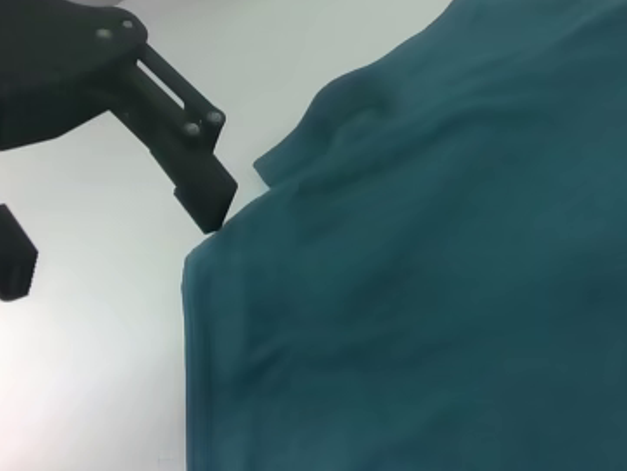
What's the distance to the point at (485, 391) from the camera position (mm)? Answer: Close to 365 mm.
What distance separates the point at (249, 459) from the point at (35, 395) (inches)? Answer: About 5.2 in.
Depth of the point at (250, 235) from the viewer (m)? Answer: The point at (250, 235) sits about 0.474 m away.
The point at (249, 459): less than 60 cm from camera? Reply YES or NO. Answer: YES.
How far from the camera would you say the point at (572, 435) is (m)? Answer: About 0.338 m.
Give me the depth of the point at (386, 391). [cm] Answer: It's about 38.2 cm away.
